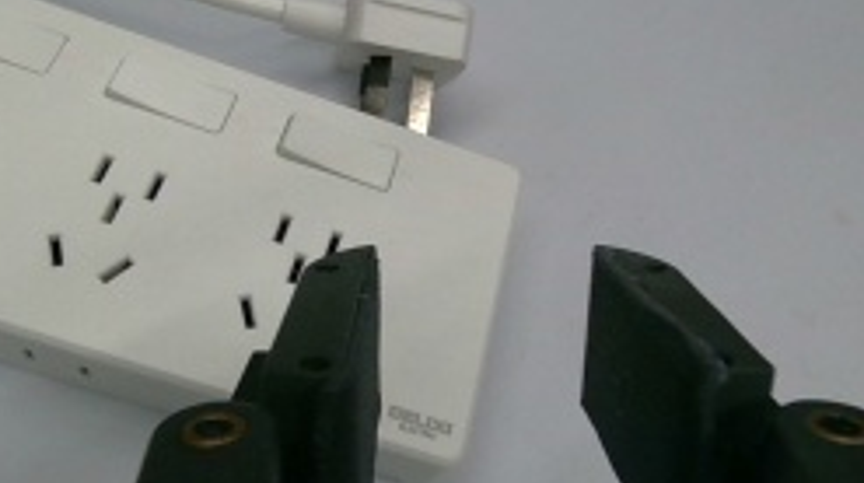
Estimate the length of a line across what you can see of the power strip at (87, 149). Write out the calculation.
Physical size ≈ 8.8 cm
Edge pixels: (21, 364), (123, 33)
Size in the image = √((123 - 21)² + (364 - 33)²) = 346 px
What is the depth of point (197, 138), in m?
0.188
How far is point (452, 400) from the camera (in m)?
0.178
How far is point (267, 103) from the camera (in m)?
0.198
